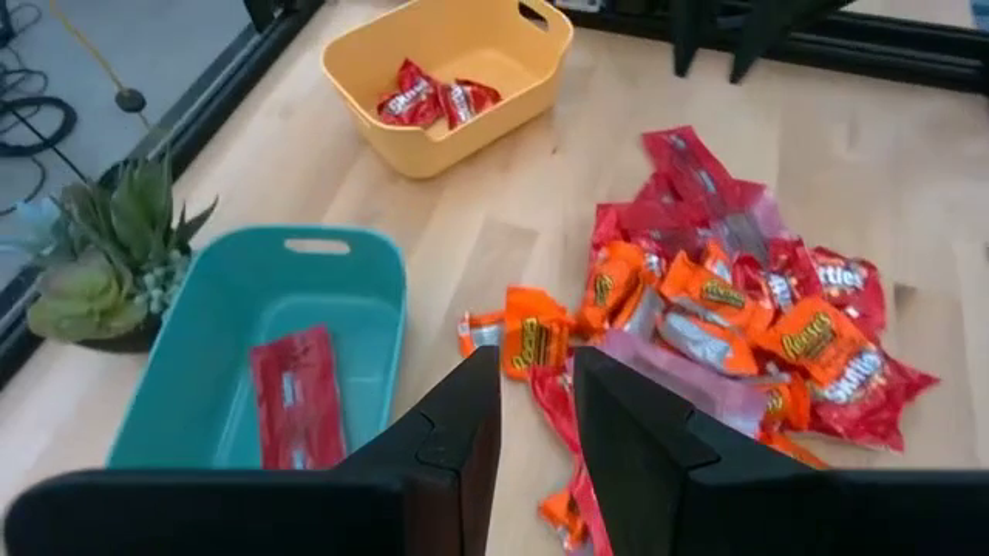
### Which direction, right or left, would a robot push the red candy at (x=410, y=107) to get it to the orange wrapper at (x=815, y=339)?
Right

### Vertically in the frame, which direction is the red candy from the orange wrapper: down or up?
Up

### Looking at this image, if the gripper moves 11 centimeters forward, will the fingertips stop short of the orange wrapper?
Yes

